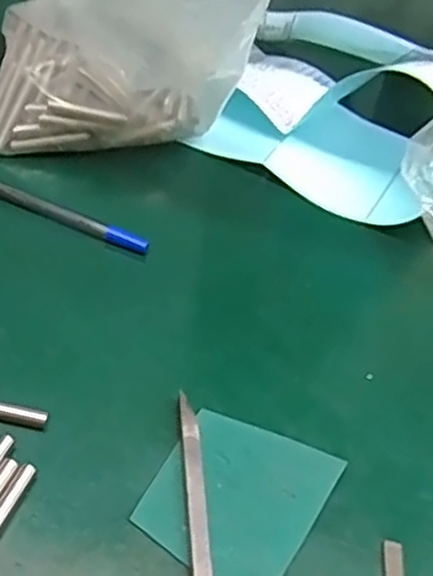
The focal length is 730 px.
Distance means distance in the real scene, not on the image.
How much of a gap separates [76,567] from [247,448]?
0.306 ft

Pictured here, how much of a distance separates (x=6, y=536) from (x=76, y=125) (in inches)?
9.93

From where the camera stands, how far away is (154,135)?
0.46 m

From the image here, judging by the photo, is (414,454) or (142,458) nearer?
(142,458)

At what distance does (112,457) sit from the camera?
0.32 metres

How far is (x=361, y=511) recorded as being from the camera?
327 millimetres

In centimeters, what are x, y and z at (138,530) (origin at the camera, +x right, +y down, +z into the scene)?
(-3.3, 10.2, 30.0)

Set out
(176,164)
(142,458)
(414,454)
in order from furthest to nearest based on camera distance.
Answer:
(176,164) > (414,454) > (142,458)

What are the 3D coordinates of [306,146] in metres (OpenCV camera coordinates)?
(0.056, -0.091, 0.490)

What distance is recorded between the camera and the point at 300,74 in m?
0.53

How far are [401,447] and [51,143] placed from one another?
26.5 centimetres

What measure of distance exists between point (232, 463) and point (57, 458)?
7.8 centimetres

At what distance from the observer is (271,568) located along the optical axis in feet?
0.98

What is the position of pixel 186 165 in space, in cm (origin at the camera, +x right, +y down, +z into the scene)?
(-2.0, -7.9, 47.8)

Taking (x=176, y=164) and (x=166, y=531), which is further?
(x=176, y=164)

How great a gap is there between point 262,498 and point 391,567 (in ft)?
0.19

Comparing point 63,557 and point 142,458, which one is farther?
point 142,458

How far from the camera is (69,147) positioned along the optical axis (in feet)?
1.47

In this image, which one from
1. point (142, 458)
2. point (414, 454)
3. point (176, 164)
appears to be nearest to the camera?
point (142, 458)

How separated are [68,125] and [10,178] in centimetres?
5.0

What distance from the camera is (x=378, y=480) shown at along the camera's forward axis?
1.115 feet

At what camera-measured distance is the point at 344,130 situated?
0.51 meters

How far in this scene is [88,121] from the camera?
44.0cm
